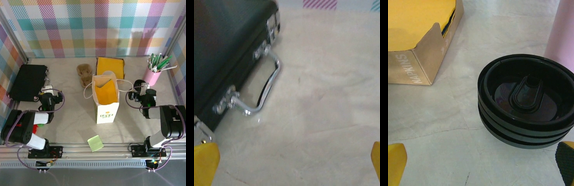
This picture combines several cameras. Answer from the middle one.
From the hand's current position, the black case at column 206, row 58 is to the left.
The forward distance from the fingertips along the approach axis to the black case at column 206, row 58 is 3.5 inches.
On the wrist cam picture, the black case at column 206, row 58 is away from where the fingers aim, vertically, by 1.4 inches up.
